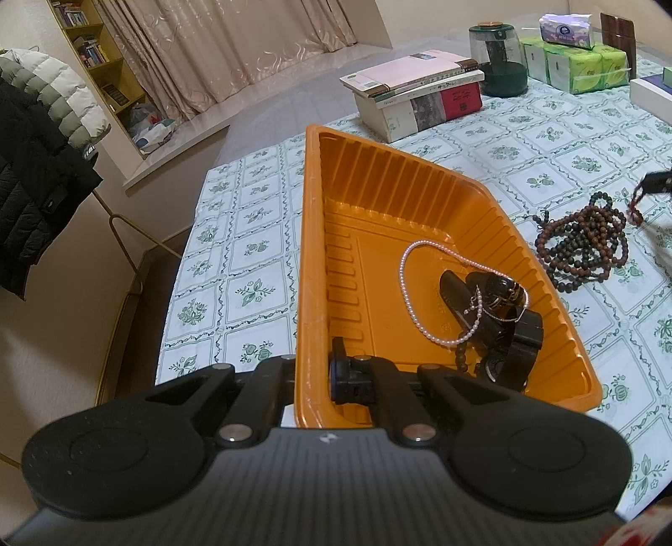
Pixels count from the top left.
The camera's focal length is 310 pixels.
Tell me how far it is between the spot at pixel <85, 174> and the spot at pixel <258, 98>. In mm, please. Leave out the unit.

897

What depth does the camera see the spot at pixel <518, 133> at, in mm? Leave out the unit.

401

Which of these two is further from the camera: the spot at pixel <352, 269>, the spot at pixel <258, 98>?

spot at pixel <258, 98>

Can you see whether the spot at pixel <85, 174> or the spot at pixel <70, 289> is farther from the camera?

spot at pixel <70, 289>

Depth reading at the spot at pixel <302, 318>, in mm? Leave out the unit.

123

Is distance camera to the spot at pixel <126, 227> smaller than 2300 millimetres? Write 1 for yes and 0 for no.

1

